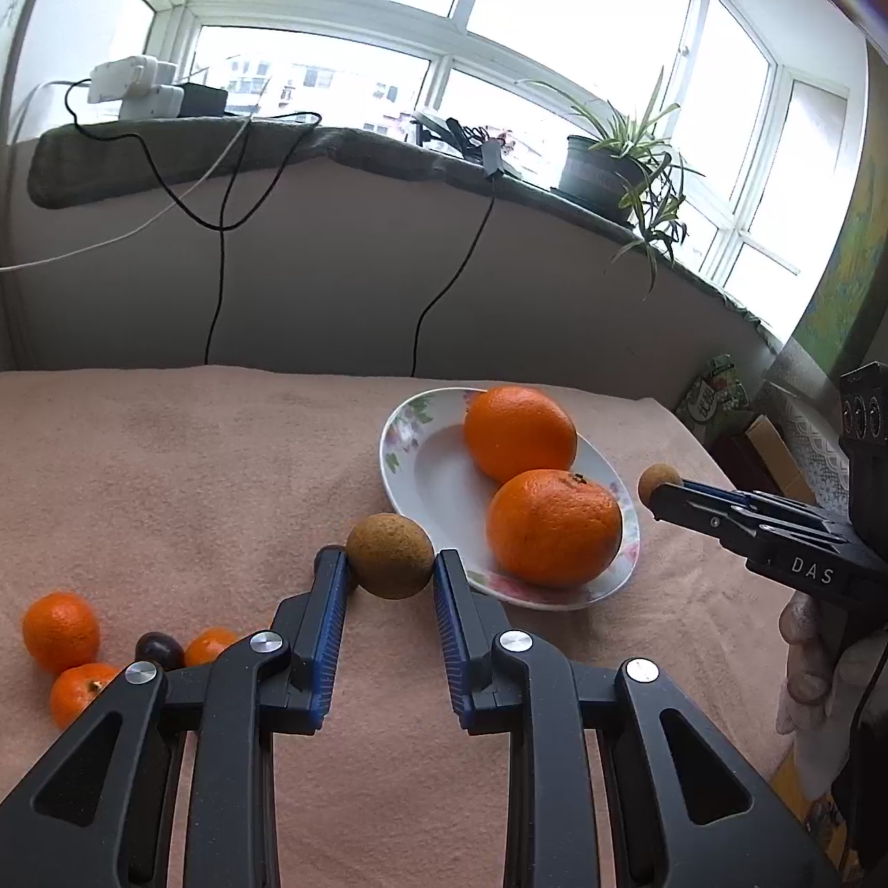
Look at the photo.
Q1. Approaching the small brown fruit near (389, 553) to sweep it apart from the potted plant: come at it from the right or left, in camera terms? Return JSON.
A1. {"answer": "right"}

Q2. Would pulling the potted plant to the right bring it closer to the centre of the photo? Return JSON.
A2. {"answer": "no"}

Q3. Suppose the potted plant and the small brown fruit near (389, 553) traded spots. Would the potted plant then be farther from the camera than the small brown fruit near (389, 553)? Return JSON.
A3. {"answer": "no"}

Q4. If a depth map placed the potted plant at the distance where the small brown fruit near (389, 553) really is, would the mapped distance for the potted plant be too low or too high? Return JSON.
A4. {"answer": "too low"}

